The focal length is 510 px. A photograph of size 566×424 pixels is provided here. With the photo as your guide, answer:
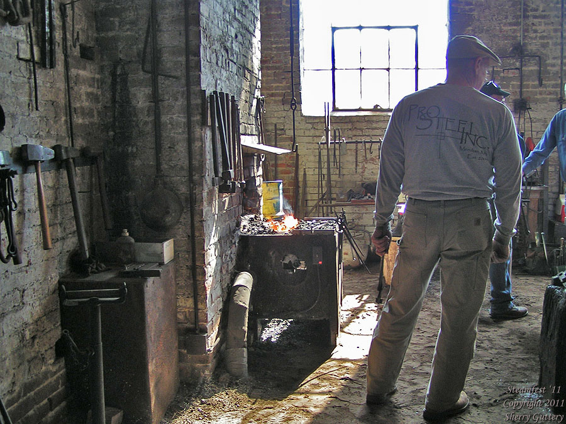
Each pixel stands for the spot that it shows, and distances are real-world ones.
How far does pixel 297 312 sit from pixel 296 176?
3533 mm

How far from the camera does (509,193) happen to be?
9.07 feet

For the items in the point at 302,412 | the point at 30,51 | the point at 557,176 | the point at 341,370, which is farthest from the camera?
the point at 557,176

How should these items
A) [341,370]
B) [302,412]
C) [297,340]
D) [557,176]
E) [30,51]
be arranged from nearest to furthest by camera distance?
[30,51] < [302,412] < [341,370] < [297,340] < [557,176]

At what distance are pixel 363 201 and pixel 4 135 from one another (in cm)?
525

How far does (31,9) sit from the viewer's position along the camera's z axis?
105 inches

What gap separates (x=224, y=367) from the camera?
374 centimetres

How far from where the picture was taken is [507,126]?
108 inches

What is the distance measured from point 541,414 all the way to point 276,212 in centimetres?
274

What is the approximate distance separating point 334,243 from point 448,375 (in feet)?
5.36

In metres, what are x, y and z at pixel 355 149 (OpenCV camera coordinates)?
(1.07, -0.92, 7.58)

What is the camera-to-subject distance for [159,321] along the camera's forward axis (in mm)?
3146

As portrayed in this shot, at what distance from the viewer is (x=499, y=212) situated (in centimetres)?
282

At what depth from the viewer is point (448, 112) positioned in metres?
2.74

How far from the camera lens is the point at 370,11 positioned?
7.61 m

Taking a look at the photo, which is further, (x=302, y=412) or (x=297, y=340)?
(x=297, y=340)

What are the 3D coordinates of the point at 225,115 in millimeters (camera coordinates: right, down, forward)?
(-420, -707, 3748)

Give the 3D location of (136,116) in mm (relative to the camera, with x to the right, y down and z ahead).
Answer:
(-973, -636, 3420)

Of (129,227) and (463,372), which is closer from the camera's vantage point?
(463,372)

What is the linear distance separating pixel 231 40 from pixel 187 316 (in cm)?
222

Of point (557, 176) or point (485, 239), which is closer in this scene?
point (485, 239)

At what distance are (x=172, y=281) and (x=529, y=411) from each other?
234 cm

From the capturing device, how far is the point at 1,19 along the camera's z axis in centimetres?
246
